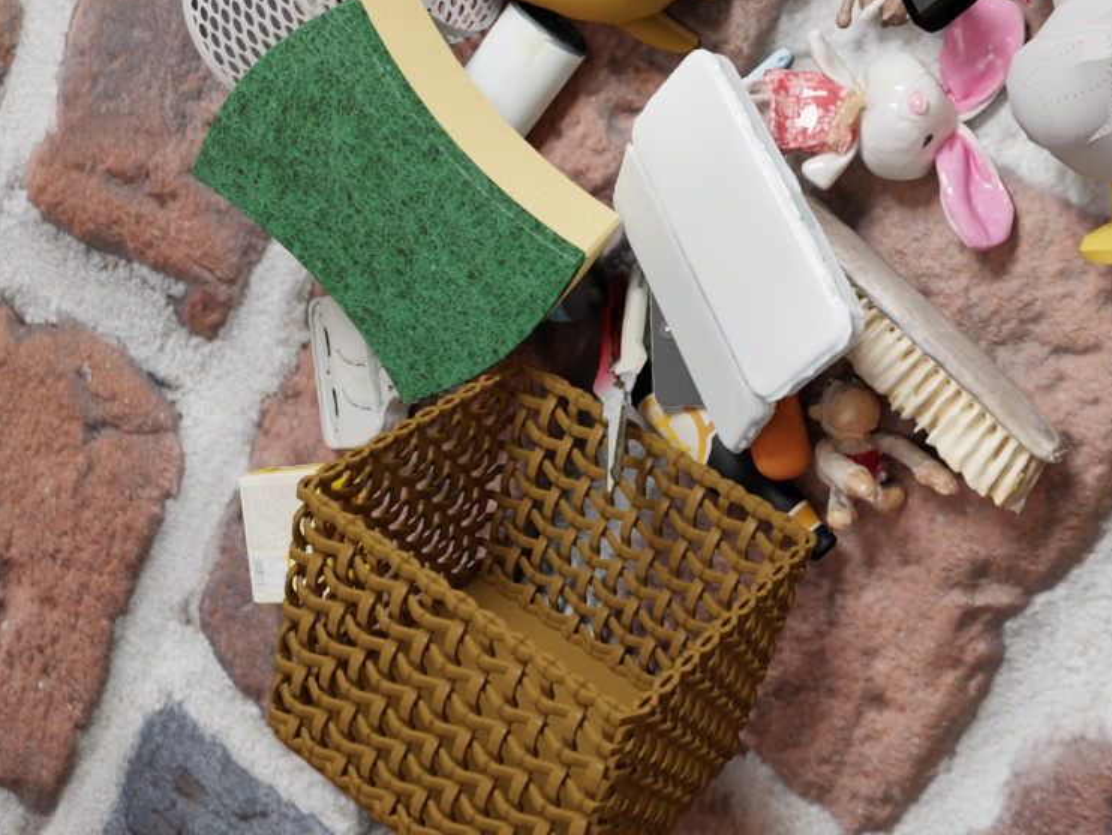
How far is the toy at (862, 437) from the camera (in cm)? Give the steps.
Edge pixels: (849, 379), (890, 512)
Actual size ~ 9.1 cm
Apparent size = sqrt((890 - 849)**2 + (512 - 379)**2) = 139 px
Focal length ~ 1380 px
Depth = focal length * actual size / apparent size = 1380 * 9.1 / 139 = 90.3 cm
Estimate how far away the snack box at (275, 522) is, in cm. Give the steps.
Edge pixels: (295, 465), (256, 603)
Actual size ~ 11.5 cm
Apparent size = sqrt((295 - 256)**2 + (603 - 465)**2) = 143 px
Depth = focal length * actual size / apparent size = 1380 * 11.5 / 143 = 111.0 cm
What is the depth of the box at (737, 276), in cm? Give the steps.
Edge pixels: (656, 90), (803, 386)
Actual size ~ 20.4 cm
Apparent size = sqrt((803 - 656)**2 + (386 - 90)**2) = 330 px
Depth = focal length * actual size / apparent size = 1380 * 20.4 / 330 = 85.3 cm
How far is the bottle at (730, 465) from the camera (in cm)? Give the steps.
Edge pixels: (646, 393), (834, 546)
Actual size ~ 16.5 cm
Apparent size = sqrt((834 - 646)**2 + (546 - 393)**2) = 242 px
Depth = focal length * actual size / apparent size = 1380 * 16.5 / 242 = 94.1 cm
